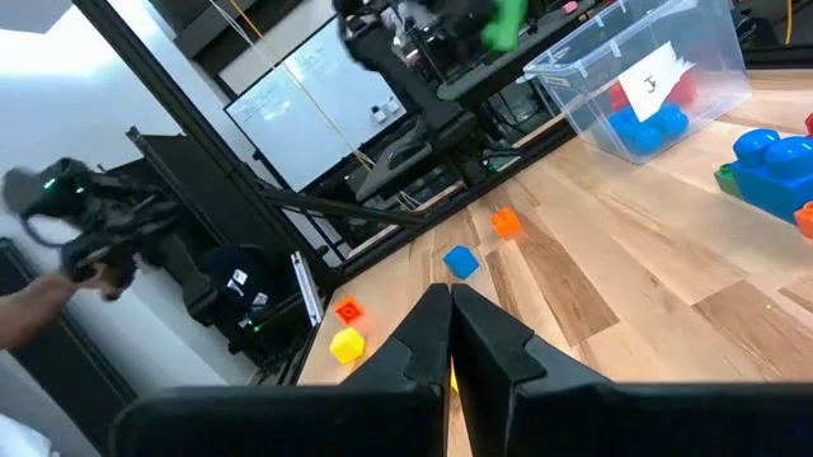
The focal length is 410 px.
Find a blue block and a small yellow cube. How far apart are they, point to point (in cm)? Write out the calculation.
Blue block: at (461, 262), depth ≈ 53.4 cm
Small yellow cube: at (348, 342), depth ≈ 51.8 cm
Offset in the image plane ≈ 17.5 cm
Depth offset = 53.4 − 51.8 = 1.6 cm
Distance = √(offset in the image plane² + depth offset²) = √(17.5² + 1.6²) = 17.6 cm
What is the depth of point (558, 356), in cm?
6.7
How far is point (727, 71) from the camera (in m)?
0.449
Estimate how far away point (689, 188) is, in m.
0.399
